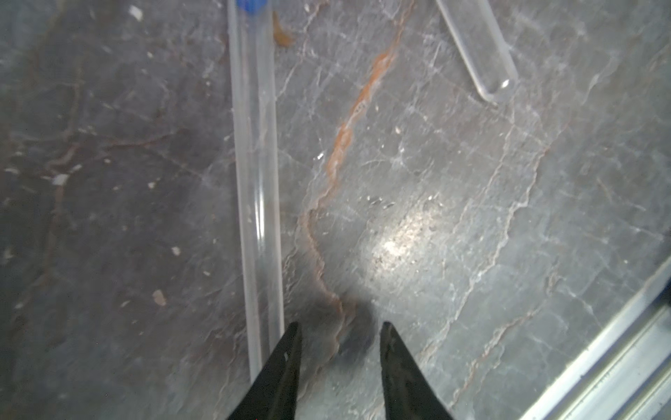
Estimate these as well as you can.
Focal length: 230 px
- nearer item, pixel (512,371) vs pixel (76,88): pixel (76,88)
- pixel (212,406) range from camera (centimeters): 9.8
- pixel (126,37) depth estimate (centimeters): 8.5
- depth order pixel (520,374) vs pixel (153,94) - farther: pixel (520,374)
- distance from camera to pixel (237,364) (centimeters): 9.8
